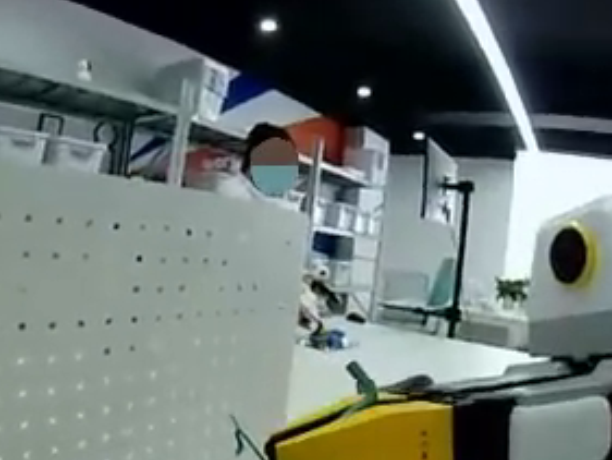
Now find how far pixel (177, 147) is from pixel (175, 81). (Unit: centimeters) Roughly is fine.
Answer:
66
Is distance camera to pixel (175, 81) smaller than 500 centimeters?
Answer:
Yes.
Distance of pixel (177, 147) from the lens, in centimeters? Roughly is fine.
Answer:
263
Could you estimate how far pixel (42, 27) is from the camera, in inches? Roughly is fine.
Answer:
95
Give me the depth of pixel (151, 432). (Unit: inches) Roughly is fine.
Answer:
15
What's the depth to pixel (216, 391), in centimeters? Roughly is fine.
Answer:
45
